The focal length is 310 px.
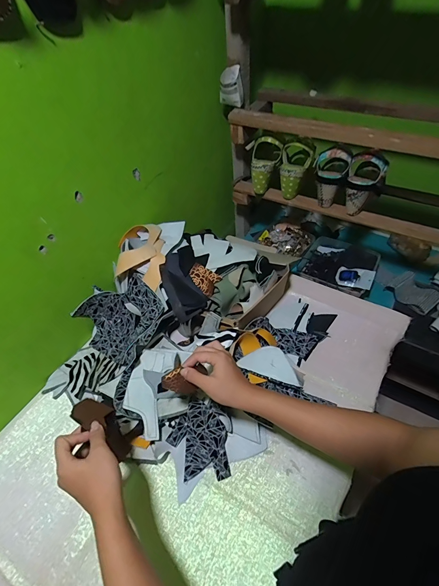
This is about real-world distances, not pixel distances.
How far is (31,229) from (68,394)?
338 millimetres

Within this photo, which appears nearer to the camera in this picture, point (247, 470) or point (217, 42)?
point (247, 470)

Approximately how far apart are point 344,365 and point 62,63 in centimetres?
73.8

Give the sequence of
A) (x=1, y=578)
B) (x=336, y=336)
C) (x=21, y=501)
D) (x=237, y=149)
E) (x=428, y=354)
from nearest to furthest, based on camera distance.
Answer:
(x=1, y=578), (x=21, y=501), (x=336, y=336), (x=428, y=354), (x=237, y=149)

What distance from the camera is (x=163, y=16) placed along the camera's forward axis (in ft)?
1.88

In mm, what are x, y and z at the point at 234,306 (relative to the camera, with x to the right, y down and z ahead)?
(31, 29, 641)

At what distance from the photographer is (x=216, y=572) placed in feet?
1.50

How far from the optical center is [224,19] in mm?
702

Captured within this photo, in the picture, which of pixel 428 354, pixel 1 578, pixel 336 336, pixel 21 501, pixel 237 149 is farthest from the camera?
pixel 237 149

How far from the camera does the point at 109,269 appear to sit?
0.69 metres

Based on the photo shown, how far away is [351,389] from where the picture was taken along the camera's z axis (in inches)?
24.65

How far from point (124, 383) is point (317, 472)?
0.39m

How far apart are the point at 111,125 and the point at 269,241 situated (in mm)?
600

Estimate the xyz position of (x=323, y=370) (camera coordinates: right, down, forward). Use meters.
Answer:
(0.220, 0.164, 0.651)

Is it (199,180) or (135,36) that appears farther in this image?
(199,180)

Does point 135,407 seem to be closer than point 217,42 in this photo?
Yes

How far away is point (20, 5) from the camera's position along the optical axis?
1.287 feet

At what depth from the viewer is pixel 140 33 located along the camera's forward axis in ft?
1.72

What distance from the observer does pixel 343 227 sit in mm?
1143

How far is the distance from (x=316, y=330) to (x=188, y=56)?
677mm

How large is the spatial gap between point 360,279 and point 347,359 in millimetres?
304

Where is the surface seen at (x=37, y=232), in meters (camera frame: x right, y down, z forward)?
(-0.312, -0.103, 0.527)

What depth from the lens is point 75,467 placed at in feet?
1.22
